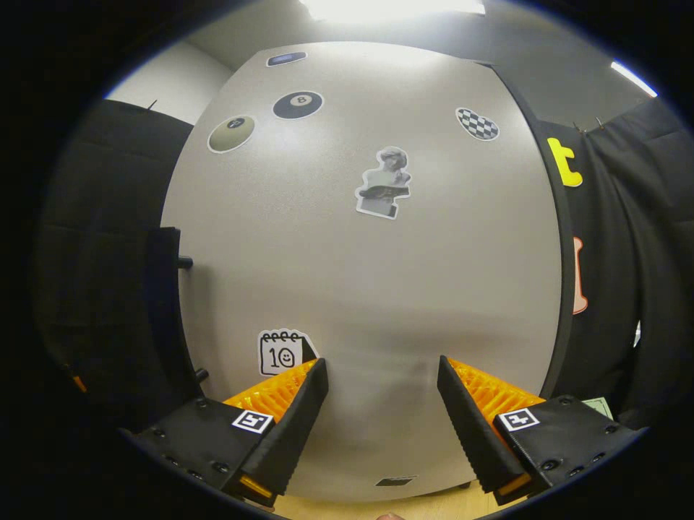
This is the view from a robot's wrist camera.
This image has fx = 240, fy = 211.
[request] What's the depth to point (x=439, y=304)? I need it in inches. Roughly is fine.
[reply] 6in
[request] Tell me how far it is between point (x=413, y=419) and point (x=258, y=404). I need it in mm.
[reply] 133mm
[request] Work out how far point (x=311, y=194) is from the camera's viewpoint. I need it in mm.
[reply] 162mm
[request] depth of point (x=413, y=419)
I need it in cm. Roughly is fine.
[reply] 14cm
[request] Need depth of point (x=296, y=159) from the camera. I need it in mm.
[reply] 164mm
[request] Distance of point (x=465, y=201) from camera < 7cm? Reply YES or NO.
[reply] NO
